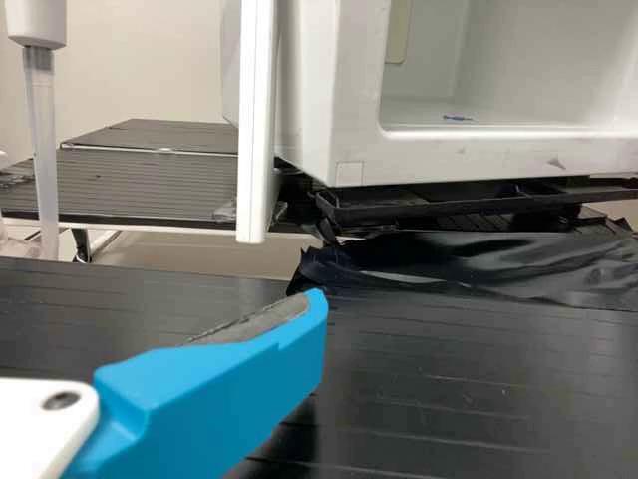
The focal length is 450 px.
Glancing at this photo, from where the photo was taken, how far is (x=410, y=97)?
0.520 meters

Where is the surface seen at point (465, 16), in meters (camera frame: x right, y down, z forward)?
(0.163, -0.247, 0.504)

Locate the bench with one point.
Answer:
(478, 390)

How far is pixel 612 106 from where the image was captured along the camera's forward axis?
0.364 m

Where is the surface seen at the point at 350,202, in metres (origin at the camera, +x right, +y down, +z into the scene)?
(0.021, -0.023, 0.289)

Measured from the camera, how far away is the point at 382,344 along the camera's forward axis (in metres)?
0.215

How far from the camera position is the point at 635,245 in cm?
33.5

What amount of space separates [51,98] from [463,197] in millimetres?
283

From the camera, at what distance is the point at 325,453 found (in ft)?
0.512

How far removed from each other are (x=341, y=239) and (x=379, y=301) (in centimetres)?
7.7

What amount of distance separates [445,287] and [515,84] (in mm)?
275

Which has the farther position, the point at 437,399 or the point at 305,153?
the point at 305,153

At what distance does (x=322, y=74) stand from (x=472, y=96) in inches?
11.75

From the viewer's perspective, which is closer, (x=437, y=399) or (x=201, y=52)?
(x=437, y=399)

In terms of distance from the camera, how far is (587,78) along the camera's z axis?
1.247 ft

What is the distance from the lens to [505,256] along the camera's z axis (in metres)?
0.328

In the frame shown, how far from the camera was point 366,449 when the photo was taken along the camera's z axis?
15.9 cm

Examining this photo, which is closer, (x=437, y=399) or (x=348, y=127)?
(x=437, y=399)
